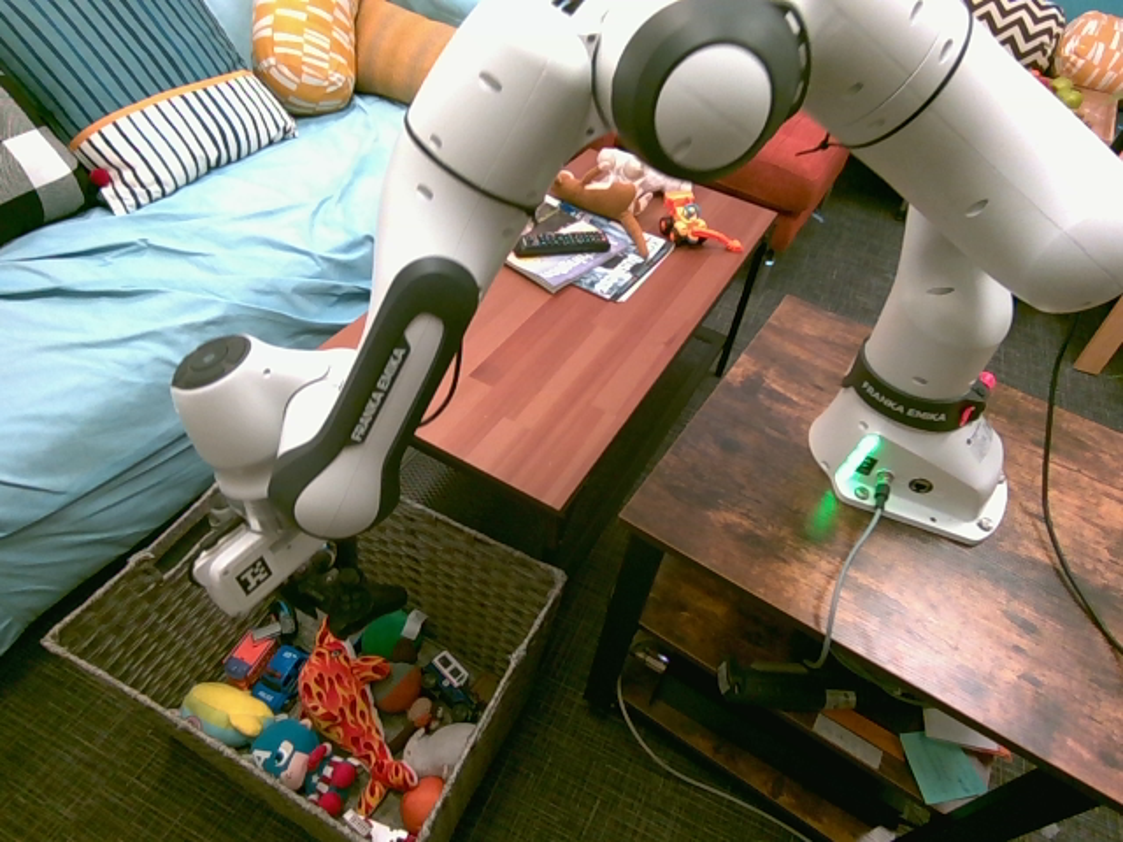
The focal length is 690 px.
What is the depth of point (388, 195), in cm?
49.2
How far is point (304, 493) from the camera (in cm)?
52.6
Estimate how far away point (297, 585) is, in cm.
73.2
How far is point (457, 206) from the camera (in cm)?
47.3
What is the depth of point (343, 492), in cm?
52.8
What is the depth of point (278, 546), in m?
0.685
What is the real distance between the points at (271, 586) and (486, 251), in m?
0.423
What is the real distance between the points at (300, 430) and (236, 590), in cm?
21.3
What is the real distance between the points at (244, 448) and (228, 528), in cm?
10.7
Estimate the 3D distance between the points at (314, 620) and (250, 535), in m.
0.164
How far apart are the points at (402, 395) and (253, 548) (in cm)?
27.0
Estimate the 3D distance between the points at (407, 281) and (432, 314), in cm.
2.8
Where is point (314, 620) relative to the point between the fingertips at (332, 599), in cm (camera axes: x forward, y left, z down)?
-2.9, 1.0, 1.6
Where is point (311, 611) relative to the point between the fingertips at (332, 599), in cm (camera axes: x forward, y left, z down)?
-3.9, 1.0, 0.4
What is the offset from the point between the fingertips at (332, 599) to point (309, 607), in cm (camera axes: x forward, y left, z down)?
-4.3, 1.1, -0.2
